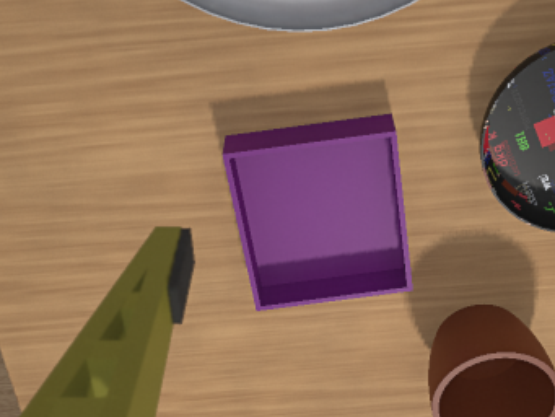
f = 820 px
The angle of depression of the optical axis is 58 deg.
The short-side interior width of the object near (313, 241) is 8.5 centimeters.
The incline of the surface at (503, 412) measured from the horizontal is 83 deg.
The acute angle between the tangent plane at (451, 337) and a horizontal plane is 80 deg.
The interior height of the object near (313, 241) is 1.9 centimeters.
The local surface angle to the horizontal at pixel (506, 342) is 88 deg.
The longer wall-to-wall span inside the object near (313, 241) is 9.8 centimeters.
